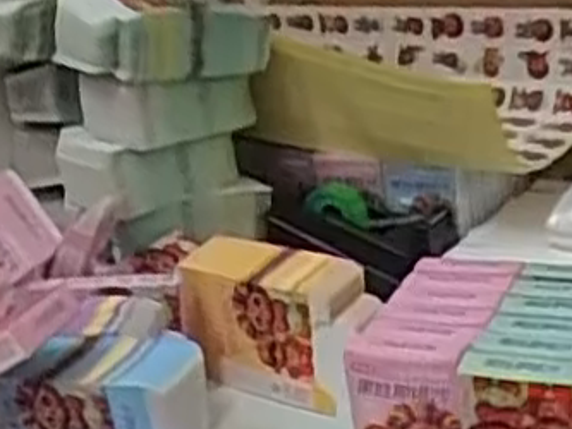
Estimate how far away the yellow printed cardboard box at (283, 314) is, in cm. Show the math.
Opposite edges: (181, 261), (354, 304)
Actual size ~ 12.1 cm
Size in the image = sqrt((354 - 181)**2 + (304 - 261)**2) = 178 px
Focal length ~ 1160 px
Depth = focal length * actual size / size in the image = 1160 * 12.1 / 178 = 78.9 cm
